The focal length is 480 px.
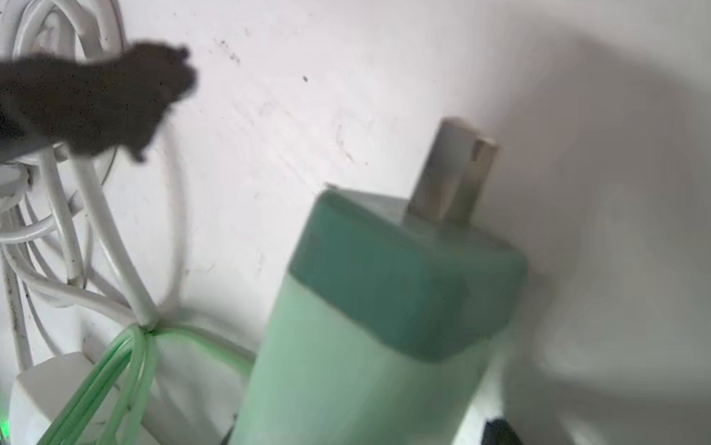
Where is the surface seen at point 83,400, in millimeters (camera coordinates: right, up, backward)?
(-97, -58, -181)

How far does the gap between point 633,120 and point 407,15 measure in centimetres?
4.7

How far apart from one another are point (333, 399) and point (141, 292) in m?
0.127

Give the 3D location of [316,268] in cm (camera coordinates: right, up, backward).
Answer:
(-0.5, -0.6, -7.0)

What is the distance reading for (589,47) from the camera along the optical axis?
7.4cm

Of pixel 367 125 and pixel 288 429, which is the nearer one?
pixel 288 429

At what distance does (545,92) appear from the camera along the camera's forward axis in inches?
3.18

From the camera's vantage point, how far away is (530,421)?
0.098 m

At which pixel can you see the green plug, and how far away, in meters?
[378, 313], 0.065 meters

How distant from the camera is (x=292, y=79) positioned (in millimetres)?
118

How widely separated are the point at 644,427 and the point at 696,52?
0.059 m

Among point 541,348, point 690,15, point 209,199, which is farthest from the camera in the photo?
point 209,199

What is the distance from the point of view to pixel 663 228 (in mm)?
74

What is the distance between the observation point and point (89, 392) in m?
0.182

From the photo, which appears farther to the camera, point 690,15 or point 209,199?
point 209,199

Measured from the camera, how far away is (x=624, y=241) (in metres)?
0.079

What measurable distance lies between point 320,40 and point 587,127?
6.3 cm

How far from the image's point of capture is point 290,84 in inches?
4.66
